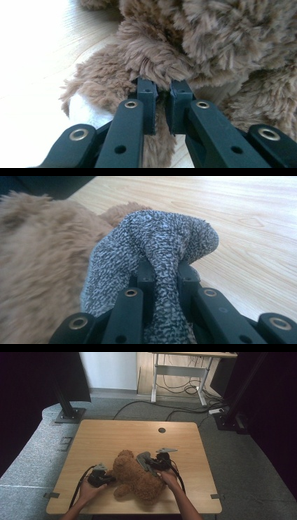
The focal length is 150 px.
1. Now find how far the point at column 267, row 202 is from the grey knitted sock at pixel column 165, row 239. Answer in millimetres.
That's roughly 228 millimeters.
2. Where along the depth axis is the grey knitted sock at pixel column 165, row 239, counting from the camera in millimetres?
Maybe 92 millimeters.
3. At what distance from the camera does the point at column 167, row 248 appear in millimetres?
I'd estimate 89 millimeters.
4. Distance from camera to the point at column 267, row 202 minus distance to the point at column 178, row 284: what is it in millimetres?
About 146 millimeters further away.
